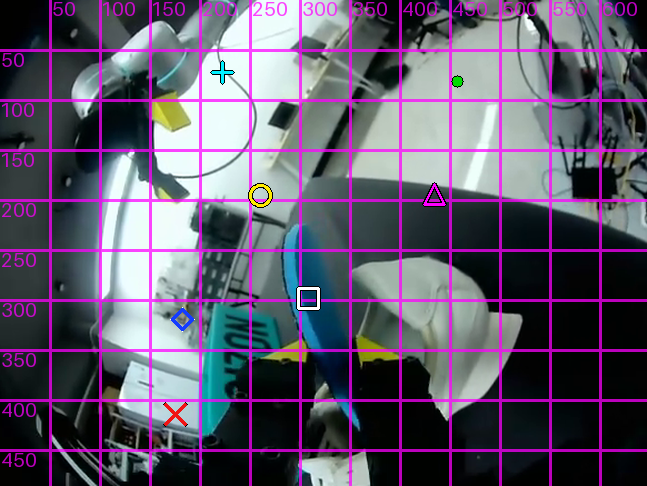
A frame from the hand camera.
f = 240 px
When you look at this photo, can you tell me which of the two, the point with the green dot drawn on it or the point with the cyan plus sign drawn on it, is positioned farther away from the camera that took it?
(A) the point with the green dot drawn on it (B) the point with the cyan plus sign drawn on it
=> (B)
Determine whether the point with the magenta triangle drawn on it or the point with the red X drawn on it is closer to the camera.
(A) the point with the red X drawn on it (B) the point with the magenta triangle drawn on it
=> (B)
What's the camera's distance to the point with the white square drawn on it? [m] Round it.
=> 0.1 m
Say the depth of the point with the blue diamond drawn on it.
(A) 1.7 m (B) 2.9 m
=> (B)
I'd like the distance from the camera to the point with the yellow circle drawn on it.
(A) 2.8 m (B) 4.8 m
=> (A)
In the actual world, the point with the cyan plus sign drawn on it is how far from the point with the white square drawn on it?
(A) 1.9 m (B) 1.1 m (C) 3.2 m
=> (C)
